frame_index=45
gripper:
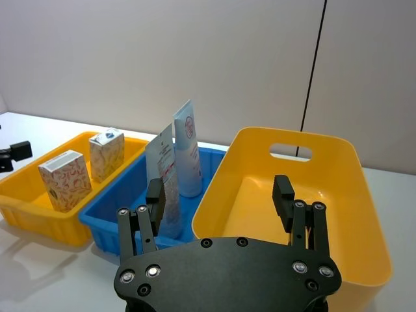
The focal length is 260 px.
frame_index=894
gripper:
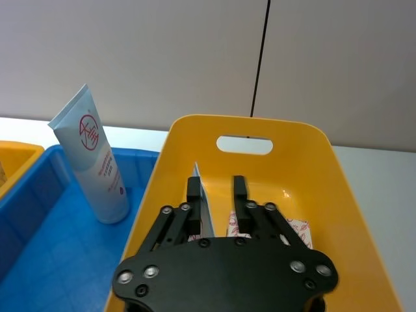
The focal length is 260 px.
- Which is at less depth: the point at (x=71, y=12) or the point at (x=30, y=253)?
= point at (x=30, y=253)
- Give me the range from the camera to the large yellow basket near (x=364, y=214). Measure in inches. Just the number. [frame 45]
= 12.9
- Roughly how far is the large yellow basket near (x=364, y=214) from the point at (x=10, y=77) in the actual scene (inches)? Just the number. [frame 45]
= 39.3
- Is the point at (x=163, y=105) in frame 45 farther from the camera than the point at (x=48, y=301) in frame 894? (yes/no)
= Yes
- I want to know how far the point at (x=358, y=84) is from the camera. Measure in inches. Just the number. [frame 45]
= 20.7
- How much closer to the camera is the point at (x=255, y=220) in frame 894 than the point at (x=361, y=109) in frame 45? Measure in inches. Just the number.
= 15.7
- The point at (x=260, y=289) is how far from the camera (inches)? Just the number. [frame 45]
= 4.0
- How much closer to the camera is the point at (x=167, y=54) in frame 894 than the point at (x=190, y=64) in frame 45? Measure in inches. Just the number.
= 7.0
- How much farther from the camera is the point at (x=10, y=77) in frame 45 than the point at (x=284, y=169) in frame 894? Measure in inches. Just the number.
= 15.9
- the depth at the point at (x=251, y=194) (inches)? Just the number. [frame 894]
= 15.5
